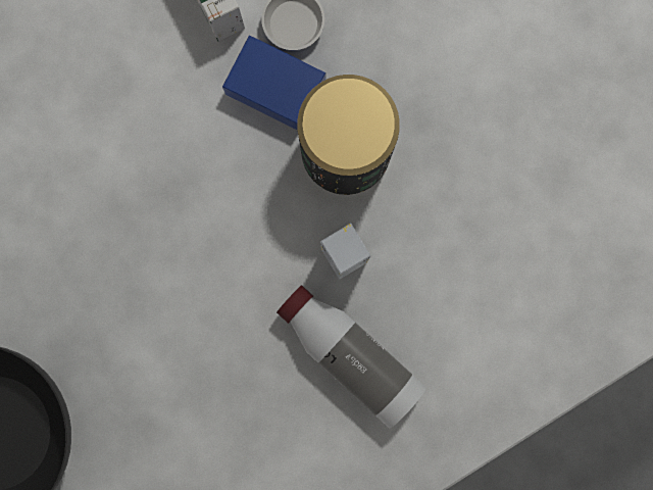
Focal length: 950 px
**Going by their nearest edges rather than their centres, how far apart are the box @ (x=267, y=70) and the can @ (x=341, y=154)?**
4 millimetres

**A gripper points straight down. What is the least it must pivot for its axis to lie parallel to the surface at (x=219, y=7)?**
90 deg

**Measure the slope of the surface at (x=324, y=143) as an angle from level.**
0 deg

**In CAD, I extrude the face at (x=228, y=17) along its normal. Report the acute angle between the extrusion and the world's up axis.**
89 deg

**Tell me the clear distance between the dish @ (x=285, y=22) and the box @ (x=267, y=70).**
5 millimetres

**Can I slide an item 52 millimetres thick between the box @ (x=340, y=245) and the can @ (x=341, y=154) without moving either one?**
no

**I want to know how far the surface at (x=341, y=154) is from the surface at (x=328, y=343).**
151 millimetres

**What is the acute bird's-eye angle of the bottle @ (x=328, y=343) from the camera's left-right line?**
42 deg

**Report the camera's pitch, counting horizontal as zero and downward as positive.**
85 deg

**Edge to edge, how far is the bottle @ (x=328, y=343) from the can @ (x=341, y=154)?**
80 millimetres

